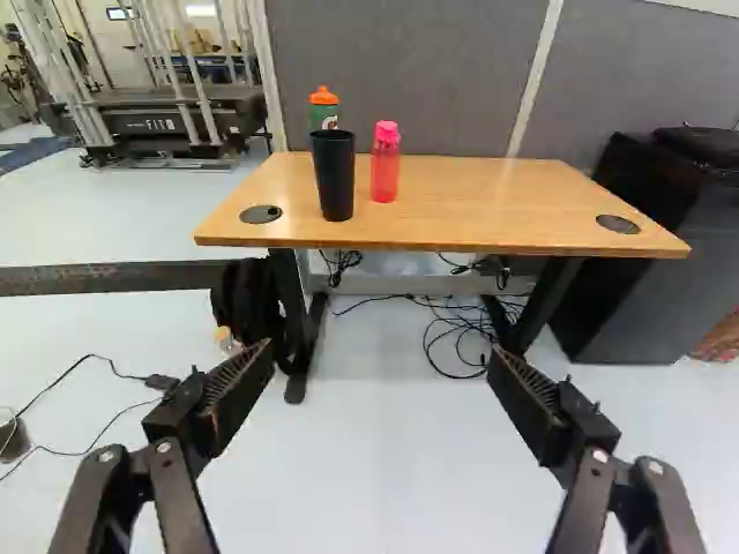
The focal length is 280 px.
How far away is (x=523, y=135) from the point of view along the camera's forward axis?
3.327 ft

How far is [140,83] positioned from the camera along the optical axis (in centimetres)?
521.7

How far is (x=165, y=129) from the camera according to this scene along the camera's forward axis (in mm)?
2593

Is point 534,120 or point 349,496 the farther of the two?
point 534,120

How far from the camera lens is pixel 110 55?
494.4 cm

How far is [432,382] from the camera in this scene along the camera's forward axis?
3.578 ft

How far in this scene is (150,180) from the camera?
2.631m

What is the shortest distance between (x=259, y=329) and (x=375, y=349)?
0.484 m

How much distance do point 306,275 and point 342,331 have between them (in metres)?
0.353

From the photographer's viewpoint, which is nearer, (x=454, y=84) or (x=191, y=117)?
(x=454, y=84)

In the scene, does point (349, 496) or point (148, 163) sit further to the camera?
point (148, 163)

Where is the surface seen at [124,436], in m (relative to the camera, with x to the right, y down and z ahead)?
(-0.878, 0.516, 0.925)

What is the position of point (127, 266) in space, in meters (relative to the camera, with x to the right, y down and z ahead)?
(-1.508, -0.128, 1.631)

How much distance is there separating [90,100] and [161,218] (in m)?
1.521

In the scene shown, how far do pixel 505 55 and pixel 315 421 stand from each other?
137.6 cm

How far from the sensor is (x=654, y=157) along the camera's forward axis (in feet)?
2.682

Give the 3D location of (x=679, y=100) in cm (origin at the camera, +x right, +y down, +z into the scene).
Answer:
(107.2, -66.5, 93.0)

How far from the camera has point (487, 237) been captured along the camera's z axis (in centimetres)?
59.7

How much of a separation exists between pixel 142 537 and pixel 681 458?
1697 millimetres

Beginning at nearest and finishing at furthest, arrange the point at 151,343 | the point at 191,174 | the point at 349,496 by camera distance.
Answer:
the point at 349,496 → the point at 151,343 → the point at 191,174

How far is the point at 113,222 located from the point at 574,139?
2.905 m

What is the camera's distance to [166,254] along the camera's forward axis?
5.701ft

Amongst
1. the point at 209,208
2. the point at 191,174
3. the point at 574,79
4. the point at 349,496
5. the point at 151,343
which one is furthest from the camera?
the point at 191,174
